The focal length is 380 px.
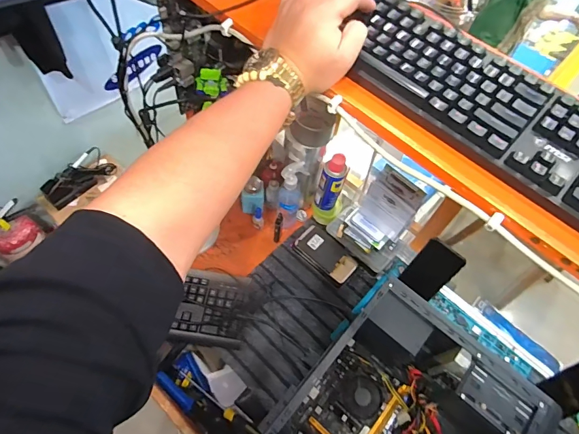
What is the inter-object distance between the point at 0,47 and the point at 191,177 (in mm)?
1033

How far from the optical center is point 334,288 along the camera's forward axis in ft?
2.805

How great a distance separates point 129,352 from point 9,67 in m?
1.141

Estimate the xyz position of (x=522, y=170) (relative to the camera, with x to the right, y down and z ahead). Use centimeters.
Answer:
(22.9, -4.5, 37.7)

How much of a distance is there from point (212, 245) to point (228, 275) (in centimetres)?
9.9

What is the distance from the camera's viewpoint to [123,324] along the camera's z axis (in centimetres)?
24.1

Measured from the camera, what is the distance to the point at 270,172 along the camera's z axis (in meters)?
0.899

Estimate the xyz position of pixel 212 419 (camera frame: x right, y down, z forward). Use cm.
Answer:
(-16.4, 43.0, 81.4)

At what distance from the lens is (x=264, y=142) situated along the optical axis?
1.259ft

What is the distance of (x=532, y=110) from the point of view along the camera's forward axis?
1.307ft

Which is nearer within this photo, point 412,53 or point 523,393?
point 412,53

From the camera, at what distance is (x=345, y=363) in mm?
754

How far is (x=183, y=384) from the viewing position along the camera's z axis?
872 millimetres

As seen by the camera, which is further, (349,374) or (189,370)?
(189,370)

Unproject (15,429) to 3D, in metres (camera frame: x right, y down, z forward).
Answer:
(-0.133, 0.103, 0.186)

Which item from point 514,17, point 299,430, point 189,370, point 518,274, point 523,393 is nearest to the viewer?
point 514,17

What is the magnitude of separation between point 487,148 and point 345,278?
516mm

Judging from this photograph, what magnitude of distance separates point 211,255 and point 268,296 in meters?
0.169

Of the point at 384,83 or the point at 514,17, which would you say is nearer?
the point at 384,83

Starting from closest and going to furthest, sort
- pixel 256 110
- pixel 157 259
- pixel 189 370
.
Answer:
pixel 157 259 < pixel 256 110 < pixel 189 370

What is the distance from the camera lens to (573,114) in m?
0.396

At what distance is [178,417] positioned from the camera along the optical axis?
716 mm

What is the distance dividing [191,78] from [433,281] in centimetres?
60.6
